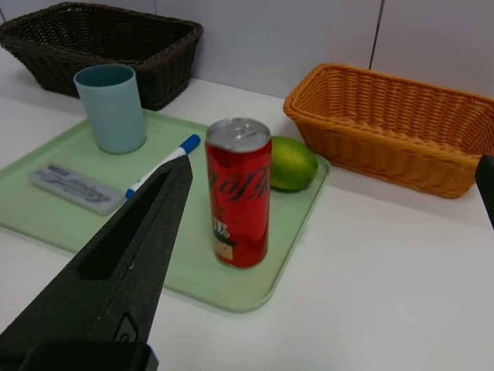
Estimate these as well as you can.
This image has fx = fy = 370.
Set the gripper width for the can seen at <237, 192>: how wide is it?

~2.0 in

